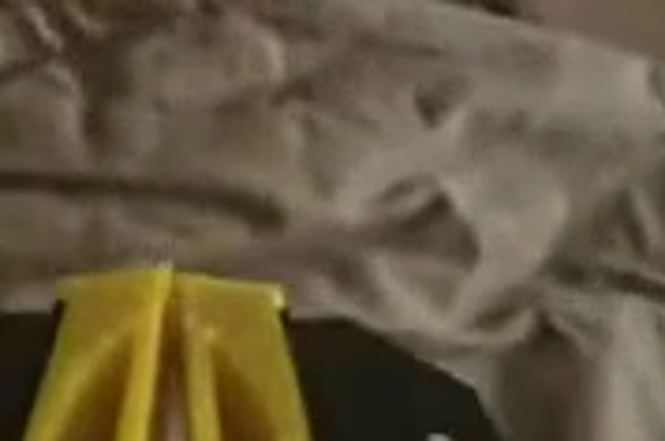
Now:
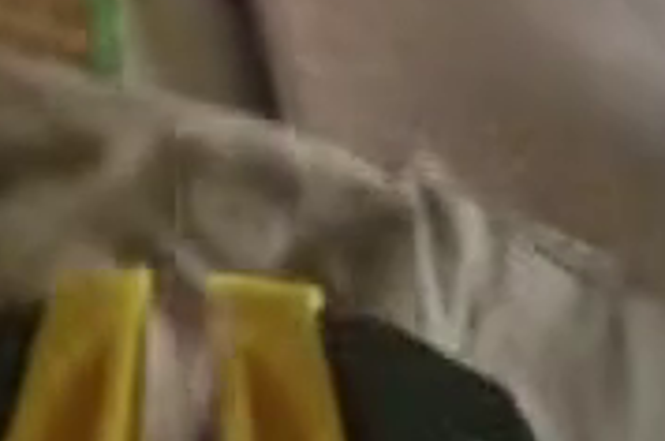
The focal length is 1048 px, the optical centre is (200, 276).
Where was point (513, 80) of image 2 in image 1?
out of view
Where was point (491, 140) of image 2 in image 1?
out of view
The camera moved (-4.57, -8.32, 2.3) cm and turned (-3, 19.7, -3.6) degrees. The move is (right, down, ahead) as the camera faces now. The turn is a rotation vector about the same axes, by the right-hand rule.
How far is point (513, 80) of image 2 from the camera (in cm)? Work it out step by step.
Match in image 1: out of view, so can't triangulate
Depth ~ 65.1 cm
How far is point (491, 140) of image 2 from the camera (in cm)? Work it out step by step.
Match in image 1: out of view, so can't triangulate
Depth ~ 58.4 cm
